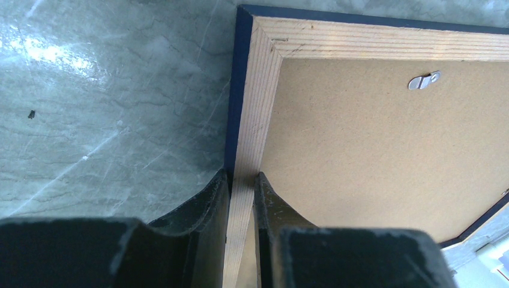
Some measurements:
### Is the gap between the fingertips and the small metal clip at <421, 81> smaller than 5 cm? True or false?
False

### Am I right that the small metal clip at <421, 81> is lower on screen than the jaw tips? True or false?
False

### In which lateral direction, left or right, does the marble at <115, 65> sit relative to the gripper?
Left

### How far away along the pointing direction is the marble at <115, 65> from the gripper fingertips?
~0.6 cm

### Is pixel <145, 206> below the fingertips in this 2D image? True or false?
True

